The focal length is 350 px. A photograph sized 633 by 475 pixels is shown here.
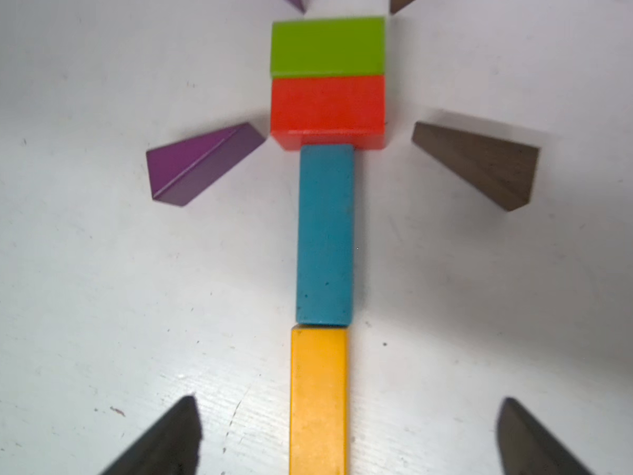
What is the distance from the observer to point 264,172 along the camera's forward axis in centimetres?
21.5

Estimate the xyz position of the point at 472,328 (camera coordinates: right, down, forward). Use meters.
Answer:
(0.085, 0.045, 0.188)

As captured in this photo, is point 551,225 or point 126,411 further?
point 126,411

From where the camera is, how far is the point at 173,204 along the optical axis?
0.209 meters

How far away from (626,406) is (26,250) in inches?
13.88

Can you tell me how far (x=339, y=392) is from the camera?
0.183m

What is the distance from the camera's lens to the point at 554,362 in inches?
7.11

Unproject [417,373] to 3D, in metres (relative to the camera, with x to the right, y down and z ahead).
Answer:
(0.055, 0.067, 0.192)

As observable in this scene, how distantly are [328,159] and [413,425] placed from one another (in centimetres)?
14.0

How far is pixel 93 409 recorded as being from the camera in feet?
0.727

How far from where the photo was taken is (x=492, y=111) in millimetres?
195

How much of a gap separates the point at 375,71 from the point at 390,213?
7.2cm

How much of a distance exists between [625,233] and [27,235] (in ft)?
1.155

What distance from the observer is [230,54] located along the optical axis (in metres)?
0.223

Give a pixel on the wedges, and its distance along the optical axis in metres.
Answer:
[210,165], 0.200 metres

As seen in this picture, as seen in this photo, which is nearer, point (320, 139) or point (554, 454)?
point (554, 454)

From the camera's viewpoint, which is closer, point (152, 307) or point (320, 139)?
point (320, 139)

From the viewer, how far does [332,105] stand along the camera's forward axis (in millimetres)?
182
